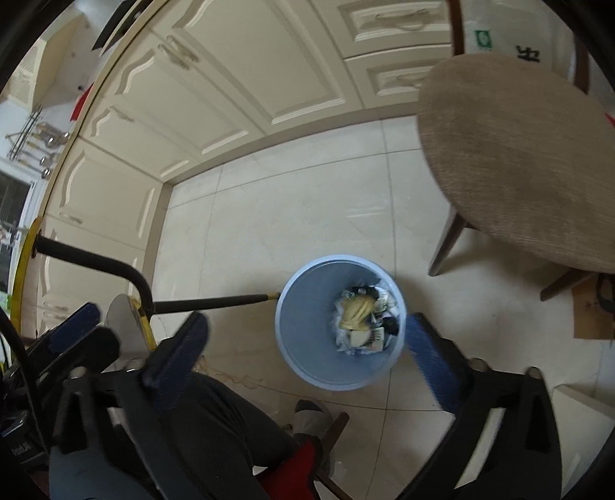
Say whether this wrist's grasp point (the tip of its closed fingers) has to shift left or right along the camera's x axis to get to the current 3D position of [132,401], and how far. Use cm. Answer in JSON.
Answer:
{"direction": "left", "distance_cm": 5.7}

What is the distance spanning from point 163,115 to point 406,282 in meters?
1.041

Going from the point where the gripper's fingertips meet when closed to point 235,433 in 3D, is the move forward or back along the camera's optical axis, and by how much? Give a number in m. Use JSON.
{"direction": "forward", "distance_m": 0.108}

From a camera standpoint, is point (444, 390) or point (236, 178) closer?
point (444, 390)

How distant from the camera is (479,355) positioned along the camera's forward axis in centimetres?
45.7

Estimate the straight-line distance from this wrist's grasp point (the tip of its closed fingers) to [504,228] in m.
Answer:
0.198

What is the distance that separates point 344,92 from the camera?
0.632 m

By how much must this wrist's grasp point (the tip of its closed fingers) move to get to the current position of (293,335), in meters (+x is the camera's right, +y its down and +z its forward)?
(-0.026, 0.146, 0.344)

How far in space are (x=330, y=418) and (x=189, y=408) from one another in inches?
19.46

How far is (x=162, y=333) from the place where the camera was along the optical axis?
3.238 feet

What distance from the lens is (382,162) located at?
2.345 ft

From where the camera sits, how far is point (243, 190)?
0.956 meters

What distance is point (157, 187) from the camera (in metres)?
1.189

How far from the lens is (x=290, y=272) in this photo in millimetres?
763

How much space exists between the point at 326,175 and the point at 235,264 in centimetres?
46.2

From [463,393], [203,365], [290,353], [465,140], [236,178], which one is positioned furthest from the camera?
[236,178]

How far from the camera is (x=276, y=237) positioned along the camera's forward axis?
2.693ft

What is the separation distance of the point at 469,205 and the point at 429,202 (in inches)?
19.11

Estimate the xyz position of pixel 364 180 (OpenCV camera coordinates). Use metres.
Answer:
(0.192, -0.217, 0.727)

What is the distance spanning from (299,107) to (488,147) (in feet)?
2.240

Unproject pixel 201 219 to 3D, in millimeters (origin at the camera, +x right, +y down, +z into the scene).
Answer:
(-490, -138, 1042)

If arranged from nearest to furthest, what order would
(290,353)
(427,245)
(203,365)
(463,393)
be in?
1. (463,393)
2. (290,353)
3. (427,245)
4. (203,365)

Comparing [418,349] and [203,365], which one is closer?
[418,349]

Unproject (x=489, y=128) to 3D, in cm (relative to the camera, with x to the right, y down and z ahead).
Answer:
(22.0, -14.3, 19.2)

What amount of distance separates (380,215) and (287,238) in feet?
1.034

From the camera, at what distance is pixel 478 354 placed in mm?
460

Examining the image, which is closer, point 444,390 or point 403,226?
point 444,390
